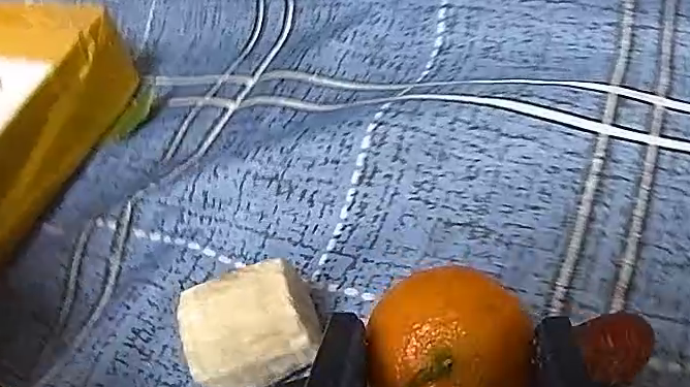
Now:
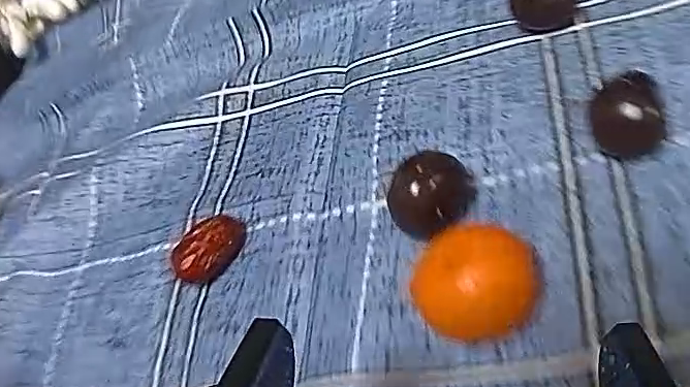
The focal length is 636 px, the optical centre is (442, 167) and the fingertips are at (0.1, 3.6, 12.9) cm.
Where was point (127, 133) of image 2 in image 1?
[418, 82]
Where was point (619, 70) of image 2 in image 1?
out of view
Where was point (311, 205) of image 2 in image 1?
out of view
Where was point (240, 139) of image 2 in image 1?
[641, 182]
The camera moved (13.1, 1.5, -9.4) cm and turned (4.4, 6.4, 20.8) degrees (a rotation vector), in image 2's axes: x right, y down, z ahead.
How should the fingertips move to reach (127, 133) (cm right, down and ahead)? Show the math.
Same point in image 1: (418, 82)
Lens distortion: too large to triangulate
Estimated depth ≈ 31.4 cm
Right of the camera ≈ -17.1 cm
Down from the camera ≈ -1.9 cm
From the fingertips = (right, down, depth) - fingertips = (-17.1, -1.9, 31.4) - (0.1, 3.6, 12.9) = (-17.2, -5.5, 18.5) cm
Between the fingers? no
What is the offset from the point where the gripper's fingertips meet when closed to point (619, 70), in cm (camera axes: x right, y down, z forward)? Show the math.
Same point in image 1: out of view, so can't triangulate
Estimated depth ≈ 22.5 cm
Right of the camera ≈ 6.5 cm
Down from the camera ≈ -3.6 cm
From the fingertips = (right, down, depth) - fingertips = (6.5, -3.6, 22.5) - (0.1, 3.6, 12.9) = (6.4, -7.2, 9.6) cm
Between the fingers? no
